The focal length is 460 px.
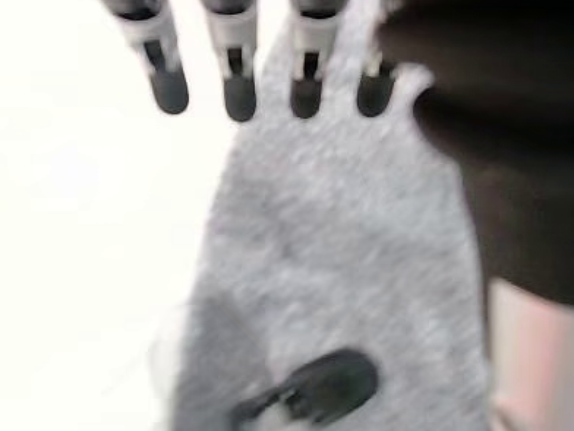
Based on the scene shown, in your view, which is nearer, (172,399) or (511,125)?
(511,125)

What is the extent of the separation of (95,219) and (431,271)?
47.5 centimetres

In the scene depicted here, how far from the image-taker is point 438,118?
6.2 centimetres

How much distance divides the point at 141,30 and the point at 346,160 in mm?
564

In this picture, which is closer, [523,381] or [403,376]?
[523,381]

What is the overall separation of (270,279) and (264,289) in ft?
0.053

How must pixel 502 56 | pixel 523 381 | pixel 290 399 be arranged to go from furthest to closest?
pixel 290 399 → pixel 523 381 → pixel 502 56

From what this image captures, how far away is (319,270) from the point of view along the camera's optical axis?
0.623 meters

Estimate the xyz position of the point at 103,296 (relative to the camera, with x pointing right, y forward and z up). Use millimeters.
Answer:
(-252, 612, -112)

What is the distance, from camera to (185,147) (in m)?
0.676

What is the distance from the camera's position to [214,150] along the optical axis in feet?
2.214

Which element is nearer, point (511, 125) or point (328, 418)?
point (511, 125)

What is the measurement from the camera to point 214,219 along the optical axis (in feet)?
2.112

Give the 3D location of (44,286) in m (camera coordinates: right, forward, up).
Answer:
(-0.334, 0.615, -0.099)

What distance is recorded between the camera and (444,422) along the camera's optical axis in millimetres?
569

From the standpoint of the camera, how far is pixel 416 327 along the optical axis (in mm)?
601

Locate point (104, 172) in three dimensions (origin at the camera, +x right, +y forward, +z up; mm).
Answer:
(-270, 662, 63)

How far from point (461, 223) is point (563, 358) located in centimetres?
61.1

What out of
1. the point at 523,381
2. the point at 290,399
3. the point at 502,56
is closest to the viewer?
the point at 502,56

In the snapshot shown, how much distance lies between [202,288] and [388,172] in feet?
1.028

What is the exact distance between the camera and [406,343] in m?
0.595

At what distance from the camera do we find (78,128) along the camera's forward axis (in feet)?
2.234

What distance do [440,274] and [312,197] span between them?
0.669ft
